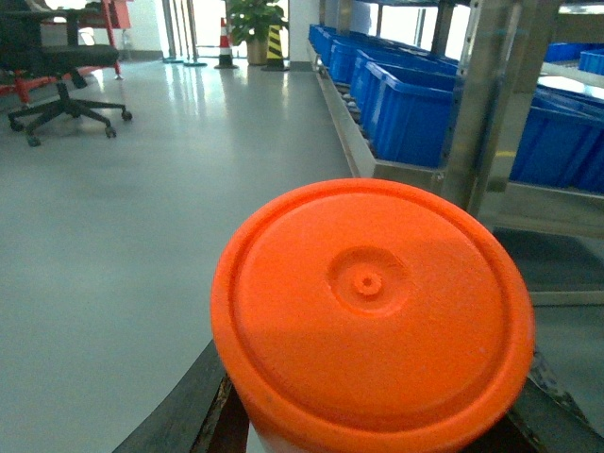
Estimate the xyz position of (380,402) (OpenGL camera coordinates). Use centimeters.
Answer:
(1.1, -2.7, -6.0)

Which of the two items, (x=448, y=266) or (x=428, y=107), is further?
(x=428, y=107)

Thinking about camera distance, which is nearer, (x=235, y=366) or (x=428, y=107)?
(x=235, y=366)

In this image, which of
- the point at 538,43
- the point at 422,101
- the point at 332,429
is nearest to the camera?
the point at 332,429

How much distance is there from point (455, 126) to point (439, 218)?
27.22 inches

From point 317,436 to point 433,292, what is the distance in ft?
0.10

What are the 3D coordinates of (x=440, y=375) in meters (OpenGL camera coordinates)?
(0.021, -0.023, -0.061)

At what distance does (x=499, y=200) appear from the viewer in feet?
2.31

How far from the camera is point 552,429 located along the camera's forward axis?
6.3cm

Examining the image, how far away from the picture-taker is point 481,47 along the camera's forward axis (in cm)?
61.5

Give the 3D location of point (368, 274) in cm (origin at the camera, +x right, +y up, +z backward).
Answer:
(1.0, -0.7, -6.5)

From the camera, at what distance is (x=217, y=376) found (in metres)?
0.07

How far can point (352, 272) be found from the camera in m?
0.07

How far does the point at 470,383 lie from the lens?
0.196 feet

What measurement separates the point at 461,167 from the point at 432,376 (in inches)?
28.76

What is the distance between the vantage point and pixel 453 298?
64mm

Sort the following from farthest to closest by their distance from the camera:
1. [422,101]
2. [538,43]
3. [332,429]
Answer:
[422,101], [538,43], [332,429]

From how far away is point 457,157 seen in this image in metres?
0.71

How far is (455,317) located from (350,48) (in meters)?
1.66

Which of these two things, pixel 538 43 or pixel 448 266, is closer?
pixel 448 266

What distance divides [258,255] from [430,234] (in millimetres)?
30

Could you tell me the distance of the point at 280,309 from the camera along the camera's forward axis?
2.48 inches
